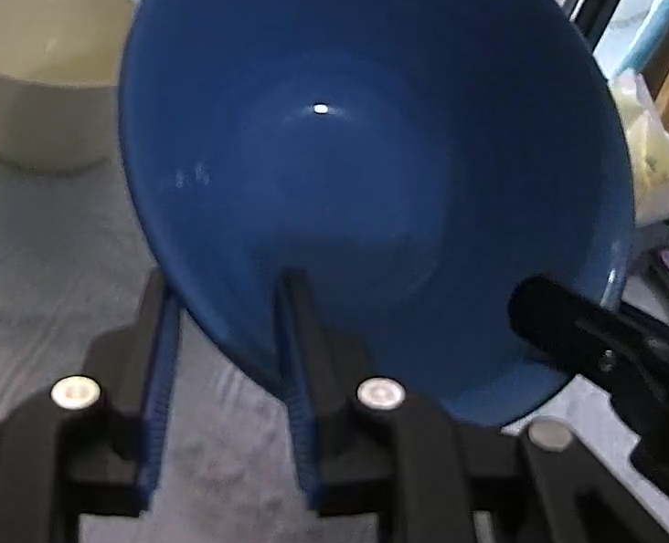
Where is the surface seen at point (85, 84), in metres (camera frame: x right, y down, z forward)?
(-0.099, -0.073, 0.198)

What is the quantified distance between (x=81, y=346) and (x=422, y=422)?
0.160 meters

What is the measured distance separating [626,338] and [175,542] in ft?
0.479

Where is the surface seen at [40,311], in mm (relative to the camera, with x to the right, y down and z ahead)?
(-113, 20, 199)

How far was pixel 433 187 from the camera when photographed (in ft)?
0.673

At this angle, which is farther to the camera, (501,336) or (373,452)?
(501,336)

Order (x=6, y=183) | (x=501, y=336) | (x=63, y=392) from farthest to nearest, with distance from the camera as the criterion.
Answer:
(x=6, y=183)
(x=501, y=336)
(x=63, y=392)

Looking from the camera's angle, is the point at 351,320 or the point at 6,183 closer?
the point at 351,320

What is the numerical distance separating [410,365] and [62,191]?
18.3 cm

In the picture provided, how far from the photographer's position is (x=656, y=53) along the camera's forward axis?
948 mm

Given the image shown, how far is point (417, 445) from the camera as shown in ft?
0.252

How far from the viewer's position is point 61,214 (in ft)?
0.770

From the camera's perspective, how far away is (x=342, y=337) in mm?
100

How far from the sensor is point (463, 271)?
19.6 centimetres

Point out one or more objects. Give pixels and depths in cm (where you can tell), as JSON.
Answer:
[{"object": "cream bowl", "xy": [38, 70]}, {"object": "dark blue bowl", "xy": [372, 154], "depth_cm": 19.8}]

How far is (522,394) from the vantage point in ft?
0.475

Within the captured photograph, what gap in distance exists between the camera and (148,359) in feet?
0.295

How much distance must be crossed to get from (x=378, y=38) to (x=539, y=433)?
0.499 feet
